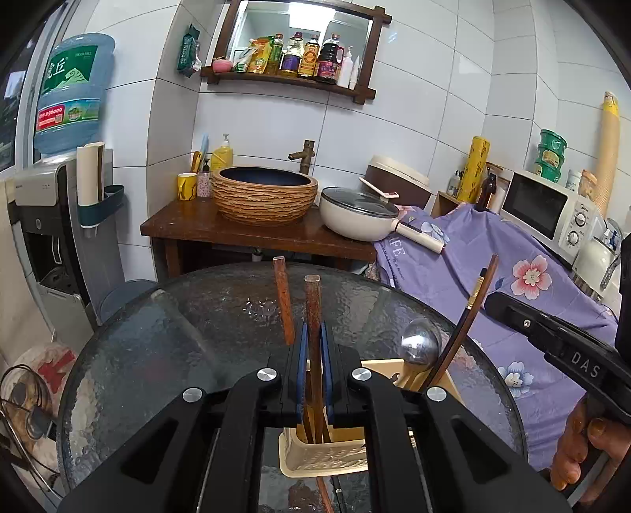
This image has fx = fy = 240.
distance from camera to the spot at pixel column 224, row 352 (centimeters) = 34
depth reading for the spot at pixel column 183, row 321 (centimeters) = 37
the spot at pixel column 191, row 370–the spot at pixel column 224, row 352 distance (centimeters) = 6
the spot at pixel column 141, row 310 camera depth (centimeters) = 36
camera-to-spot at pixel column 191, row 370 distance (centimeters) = 29
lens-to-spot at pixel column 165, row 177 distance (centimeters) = 75
